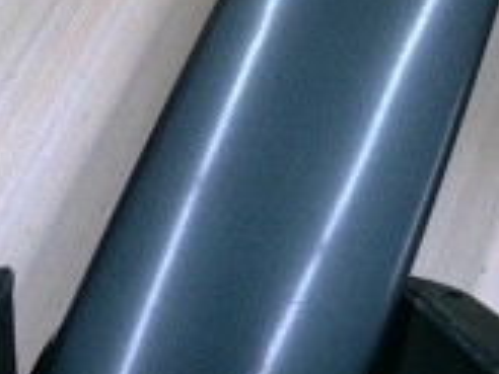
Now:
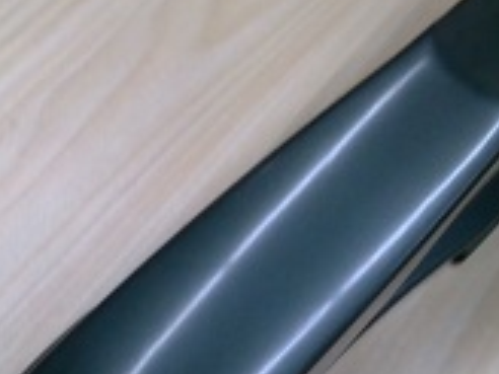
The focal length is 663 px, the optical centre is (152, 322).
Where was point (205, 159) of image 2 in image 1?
[100, 23]
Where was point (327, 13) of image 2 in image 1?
out of view
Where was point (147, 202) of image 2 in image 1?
[35, 98]
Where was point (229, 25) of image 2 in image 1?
out of view
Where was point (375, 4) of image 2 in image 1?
out of view
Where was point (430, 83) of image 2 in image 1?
out of view
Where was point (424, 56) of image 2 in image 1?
out of view
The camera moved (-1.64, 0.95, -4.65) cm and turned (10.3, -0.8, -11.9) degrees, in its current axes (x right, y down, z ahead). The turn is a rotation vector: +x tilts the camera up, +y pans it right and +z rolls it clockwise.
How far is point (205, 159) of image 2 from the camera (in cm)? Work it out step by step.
Match in image 1: (100, 23)
Lens distortion: small
With the camera's turn undone = (100, 23) rotated by (-10.3, 0.8, 11.9) degrees = (159, 153)
Parallax in x = 159 - 205 = -46 px
Pixels from centre = 159 - 152 = 7 px
Depth = (focal length * move right - pixels from centre * move ahead) / parallax = (663 * (-1.64) - 7 * (-4.65)) / (-46) = (-1087.32 - (-32.55)) / (-46) = -1054.77 / (-46) = 22.9 cm
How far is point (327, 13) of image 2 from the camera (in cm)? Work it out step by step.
Match in image 1: out of view, so can't triangulate
Depth by eye ~ 26.4 cm
